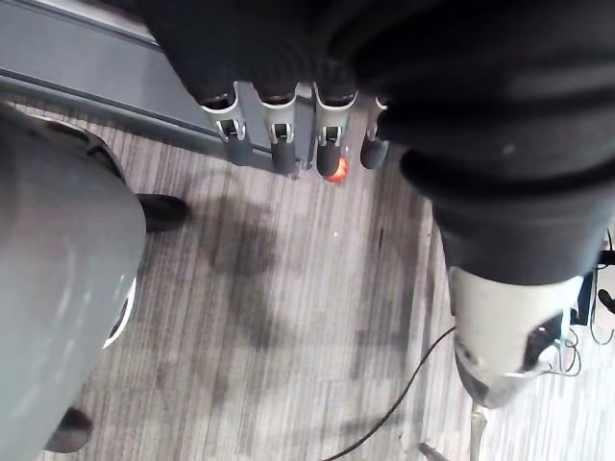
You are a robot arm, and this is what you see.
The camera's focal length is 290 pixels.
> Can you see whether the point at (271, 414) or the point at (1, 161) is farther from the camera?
It would be the point at (271, 414).
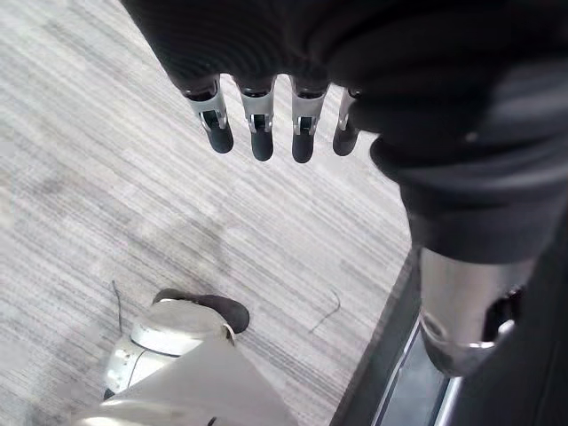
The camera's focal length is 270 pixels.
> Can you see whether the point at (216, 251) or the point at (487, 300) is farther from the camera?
It would be the point at (216, 251).
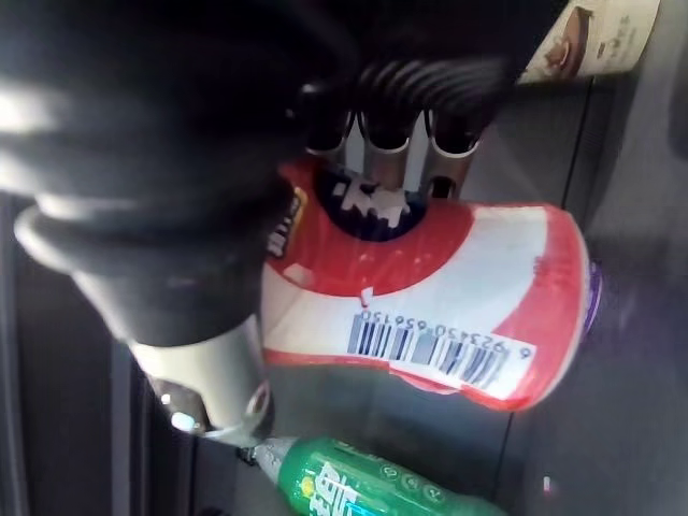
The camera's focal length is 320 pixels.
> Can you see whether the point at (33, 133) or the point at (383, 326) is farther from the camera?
It would be the point at (383, 326).
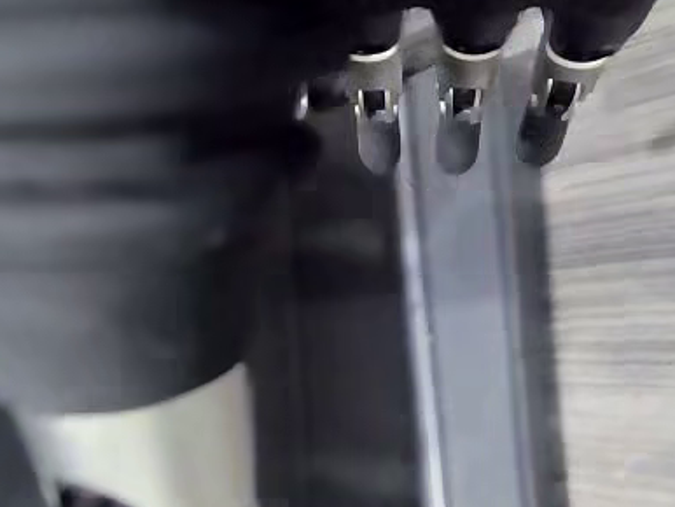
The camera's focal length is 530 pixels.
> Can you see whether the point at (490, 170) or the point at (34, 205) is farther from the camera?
It would be the point at (490, 170).
